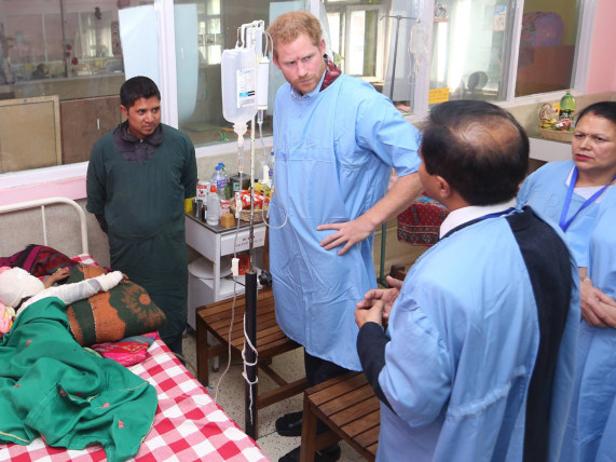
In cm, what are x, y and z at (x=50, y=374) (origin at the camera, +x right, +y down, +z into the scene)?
(-81, 45, 187)

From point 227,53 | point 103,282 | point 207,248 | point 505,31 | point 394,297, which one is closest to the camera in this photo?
point 394,297

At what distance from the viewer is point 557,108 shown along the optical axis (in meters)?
5.37

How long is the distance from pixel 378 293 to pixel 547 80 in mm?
4607

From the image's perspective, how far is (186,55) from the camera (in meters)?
3.41

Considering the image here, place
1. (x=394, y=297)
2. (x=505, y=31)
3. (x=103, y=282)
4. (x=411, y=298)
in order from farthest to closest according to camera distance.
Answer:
(x=505, y=31), (x=103, y=282), (x=394, y=297), (x=411, y=298)

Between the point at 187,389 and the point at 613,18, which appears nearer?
the point at 187,389

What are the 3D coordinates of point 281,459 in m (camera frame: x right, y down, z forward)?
(-0.11, 0.94, 2.53)

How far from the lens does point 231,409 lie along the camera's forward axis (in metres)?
2.92

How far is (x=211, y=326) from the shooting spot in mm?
2797

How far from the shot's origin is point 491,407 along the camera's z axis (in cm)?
131

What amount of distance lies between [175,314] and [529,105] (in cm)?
366

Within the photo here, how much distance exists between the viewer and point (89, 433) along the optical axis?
5.83 ft

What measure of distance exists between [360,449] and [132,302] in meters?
1.02

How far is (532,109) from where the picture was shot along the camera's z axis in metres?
5.27

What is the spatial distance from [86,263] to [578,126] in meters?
2.19

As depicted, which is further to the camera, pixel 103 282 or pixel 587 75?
pixel 587 75

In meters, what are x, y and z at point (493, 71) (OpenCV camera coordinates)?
(1.51, -1.30, 5.10)

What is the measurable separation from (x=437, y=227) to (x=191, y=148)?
1.68 metres

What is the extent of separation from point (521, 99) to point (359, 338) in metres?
4.34

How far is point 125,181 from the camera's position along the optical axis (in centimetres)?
273

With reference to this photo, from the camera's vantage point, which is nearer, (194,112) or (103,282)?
(103,282)

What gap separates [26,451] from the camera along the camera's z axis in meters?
1.70
